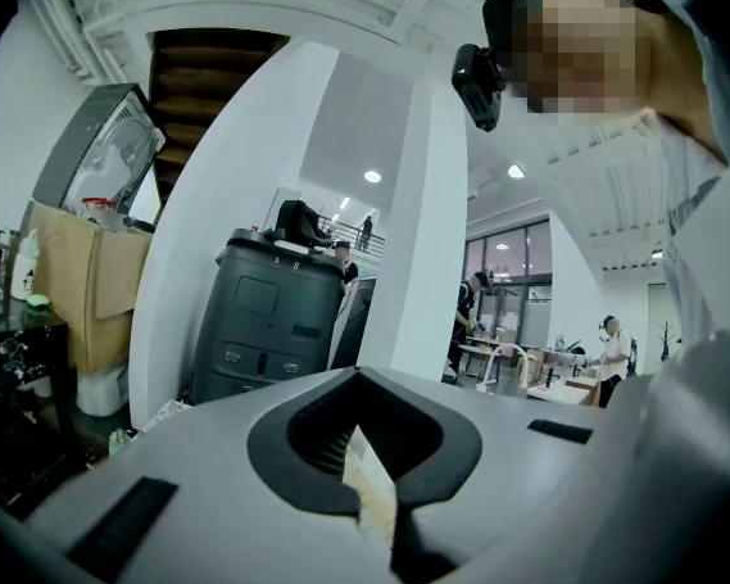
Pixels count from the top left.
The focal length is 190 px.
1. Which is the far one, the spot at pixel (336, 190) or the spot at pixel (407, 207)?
The spot at pixel (336, 190).
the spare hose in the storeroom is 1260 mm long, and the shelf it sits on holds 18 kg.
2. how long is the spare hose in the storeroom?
1260 mm
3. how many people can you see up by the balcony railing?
just one
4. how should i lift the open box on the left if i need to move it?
take the stuff off the top first, then support it from underneath with both hands.
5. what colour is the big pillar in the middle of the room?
the pillar is white.
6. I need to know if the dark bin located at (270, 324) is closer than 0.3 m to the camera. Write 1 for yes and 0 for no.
0
